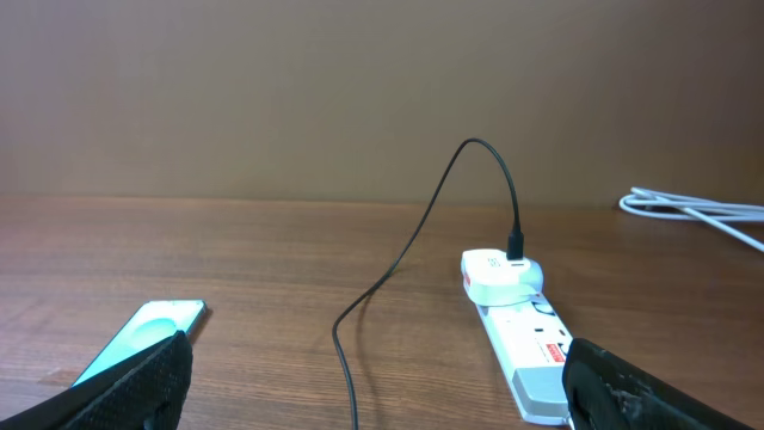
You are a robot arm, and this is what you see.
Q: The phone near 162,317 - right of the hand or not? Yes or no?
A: no
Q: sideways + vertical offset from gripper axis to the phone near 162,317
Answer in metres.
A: left: 0.214, down: 0.179
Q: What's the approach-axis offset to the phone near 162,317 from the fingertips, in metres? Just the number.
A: 0.230
